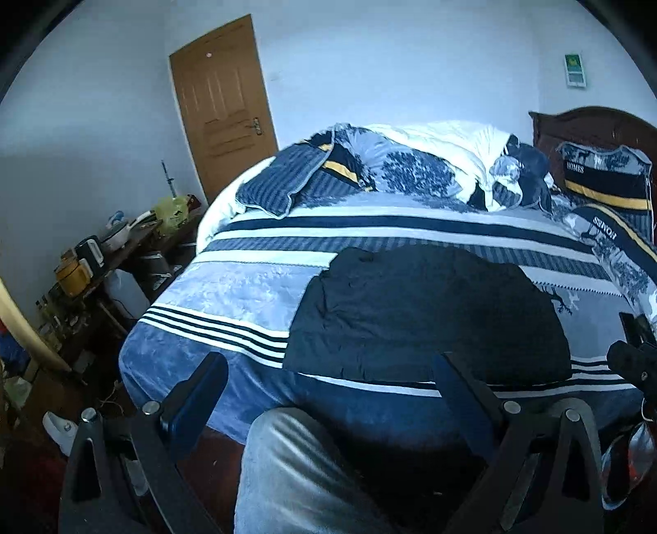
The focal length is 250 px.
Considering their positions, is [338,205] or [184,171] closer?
[338,205]

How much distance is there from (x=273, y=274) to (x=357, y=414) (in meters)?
0.452

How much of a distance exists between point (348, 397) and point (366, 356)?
8.4 centimetres

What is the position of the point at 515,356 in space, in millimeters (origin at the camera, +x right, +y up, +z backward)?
(315, -125, -327)

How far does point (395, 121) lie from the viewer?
1.685 m

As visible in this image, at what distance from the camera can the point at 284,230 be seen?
927 mm

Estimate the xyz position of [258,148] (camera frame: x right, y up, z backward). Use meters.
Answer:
(-0.658, 1.237, -2.034)

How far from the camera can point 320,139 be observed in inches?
44.49

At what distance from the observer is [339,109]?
170.2cm

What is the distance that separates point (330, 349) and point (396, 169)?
2.956 feet

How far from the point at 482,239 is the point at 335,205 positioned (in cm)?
61.0

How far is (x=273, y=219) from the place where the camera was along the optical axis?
102.9 cm

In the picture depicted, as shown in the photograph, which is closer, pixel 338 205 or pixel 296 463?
pixel 296 463

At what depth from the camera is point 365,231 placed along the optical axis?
2.697ft

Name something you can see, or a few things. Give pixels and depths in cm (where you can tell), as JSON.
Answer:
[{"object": "bed", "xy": [230, 288], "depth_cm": 68.0}, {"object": "kettle", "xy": [93, 251]}, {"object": "yellow container", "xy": [72, 277]}]

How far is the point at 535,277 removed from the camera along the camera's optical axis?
52.1 cm

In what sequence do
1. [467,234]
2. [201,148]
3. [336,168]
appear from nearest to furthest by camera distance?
[467,234]
[336,168]
[201,148]

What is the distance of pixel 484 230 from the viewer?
73.3 cm
